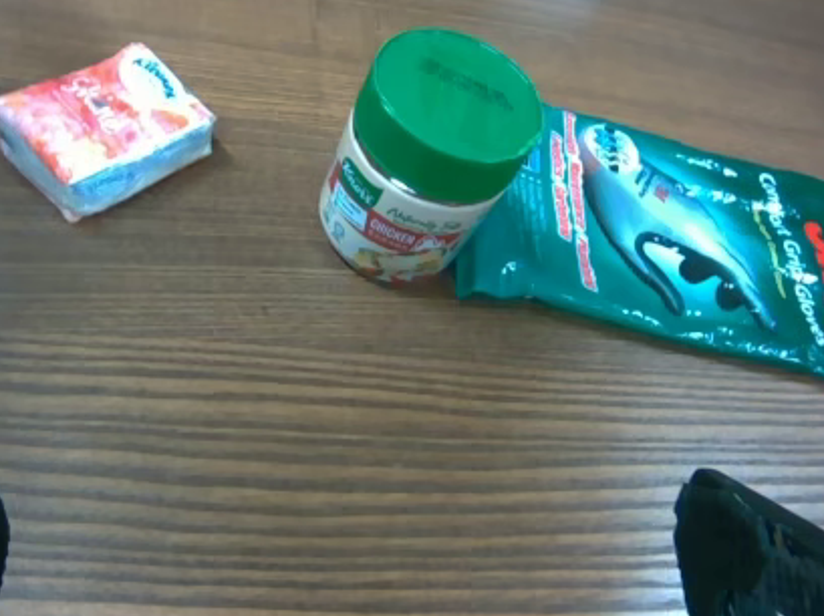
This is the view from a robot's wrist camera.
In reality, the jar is 6 centimetres wide.
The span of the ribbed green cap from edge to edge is 6 centimetres.
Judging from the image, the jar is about 10 centimetres long.
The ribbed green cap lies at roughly 23 centimetres from the camera.
